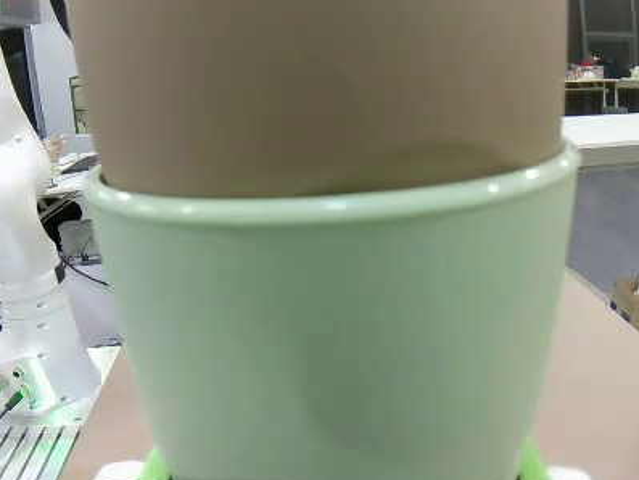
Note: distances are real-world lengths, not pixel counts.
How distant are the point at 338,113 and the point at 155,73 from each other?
2.2 centimetres

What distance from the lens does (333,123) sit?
6.1 centimetres

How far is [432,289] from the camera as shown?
64mm

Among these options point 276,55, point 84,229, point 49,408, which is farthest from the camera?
point 84,229

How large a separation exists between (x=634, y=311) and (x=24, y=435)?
225.4 cm

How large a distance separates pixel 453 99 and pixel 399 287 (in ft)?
0.07

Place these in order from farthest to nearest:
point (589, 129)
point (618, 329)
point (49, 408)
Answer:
point (589, 129) → point (49, 408) → point (618, 329)

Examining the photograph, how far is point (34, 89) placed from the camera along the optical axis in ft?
19.66

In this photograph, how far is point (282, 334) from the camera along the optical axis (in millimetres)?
66

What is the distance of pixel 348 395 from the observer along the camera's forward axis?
2.72 inches

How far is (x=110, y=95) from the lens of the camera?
0.07m

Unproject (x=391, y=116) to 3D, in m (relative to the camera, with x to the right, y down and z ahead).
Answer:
(0.008, -0.013, 0.061)

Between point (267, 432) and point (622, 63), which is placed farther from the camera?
point (622, 63)

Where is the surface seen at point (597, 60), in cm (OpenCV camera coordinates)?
(345.5, -220.7, 630.9)

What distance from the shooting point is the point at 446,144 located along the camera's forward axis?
0.205 ft

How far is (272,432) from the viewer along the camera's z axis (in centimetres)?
7.3

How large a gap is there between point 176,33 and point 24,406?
864 millimetres

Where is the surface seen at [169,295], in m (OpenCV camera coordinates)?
(-0.019, 0.007, 0.071)

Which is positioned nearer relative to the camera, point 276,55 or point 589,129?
point 276,55

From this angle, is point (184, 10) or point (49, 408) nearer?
point (184, 10)

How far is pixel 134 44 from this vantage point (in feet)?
0.20

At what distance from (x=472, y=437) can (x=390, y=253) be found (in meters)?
0.03

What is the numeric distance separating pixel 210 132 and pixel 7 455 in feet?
2.67
